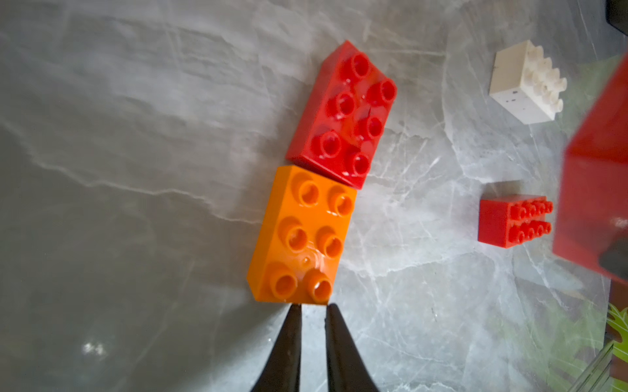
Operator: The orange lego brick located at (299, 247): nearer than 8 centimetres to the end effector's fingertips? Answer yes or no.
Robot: yes
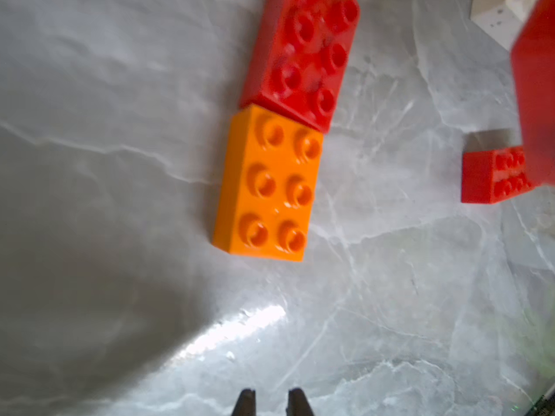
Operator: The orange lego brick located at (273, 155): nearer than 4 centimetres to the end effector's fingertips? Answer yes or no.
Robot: no
